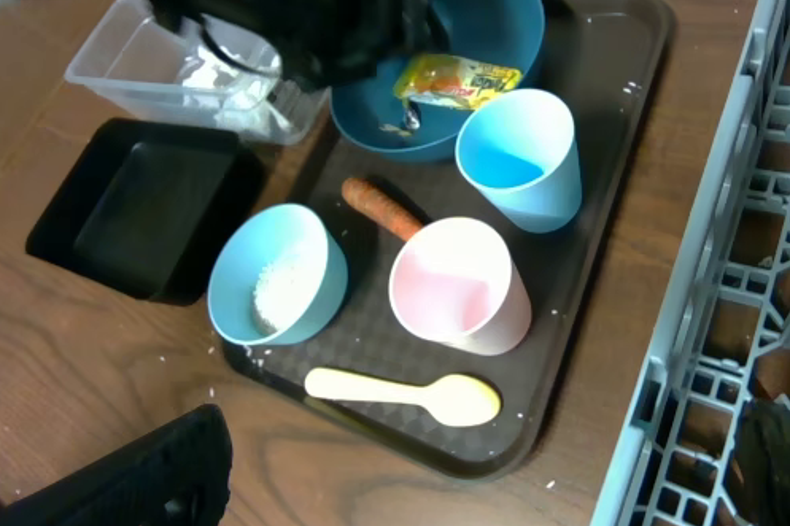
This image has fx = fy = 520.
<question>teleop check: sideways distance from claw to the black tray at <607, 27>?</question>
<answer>right by 11cm</answer>
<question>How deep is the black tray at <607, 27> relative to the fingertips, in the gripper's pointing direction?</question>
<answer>about 41cm</answer>
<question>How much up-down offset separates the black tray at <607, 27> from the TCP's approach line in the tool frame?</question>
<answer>up by 7cm</answer>
